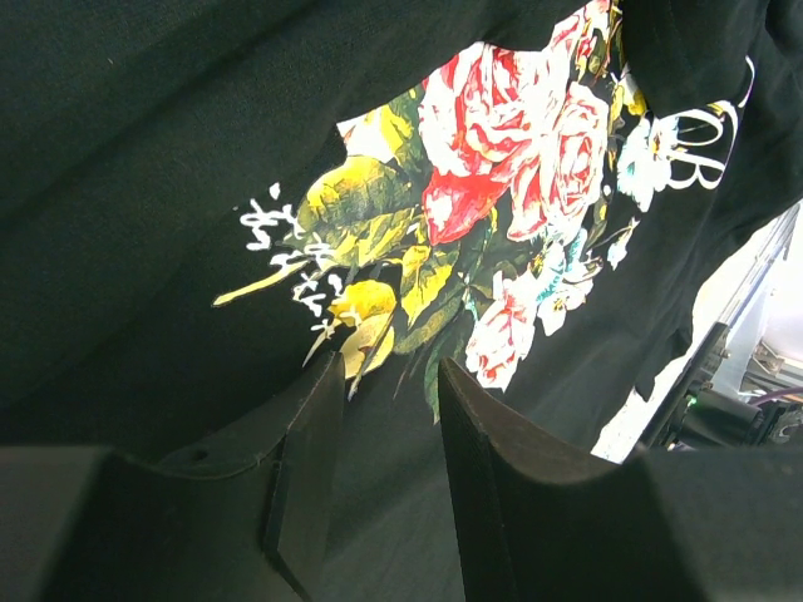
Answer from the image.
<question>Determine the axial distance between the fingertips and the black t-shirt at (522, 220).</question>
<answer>2.8 in.</answer>
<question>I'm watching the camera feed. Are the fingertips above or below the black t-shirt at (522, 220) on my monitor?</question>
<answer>Below.</answer>
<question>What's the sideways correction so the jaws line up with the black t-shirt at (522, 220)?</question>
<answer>2.1 in to the right.</answer>
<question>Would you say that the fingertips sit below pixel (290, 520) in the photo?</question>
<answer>No.</answer>
